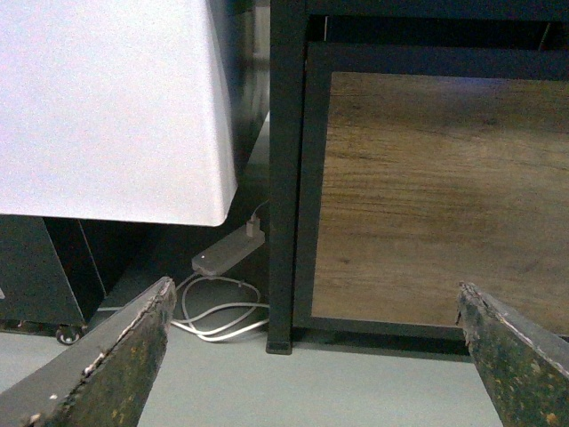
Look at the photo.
Prompt: Compute the norm of the vector from the spot at column 357, row 92 to the spot at column 524, row 269. (Unit: mm)
Response: 361 mm

Prompt: Need to know the nearer one: the spot at column 524, row 269 or the spot at column 357, row 92.
Response: the spot at column 357, row 92

Prompt: Give me the depth of the spot at column 388, row 263. (Unit: mm)
Response: 536 mm

Prompt: From where the camera stands, is the spot at column 358, row 288 or the spot at column 493, row 131 closer?
Response: the spot at column 493, row 131

Prompt: What distance separates the spot at column 552, row 149 from the camera, in mm?
Response: 420 mm

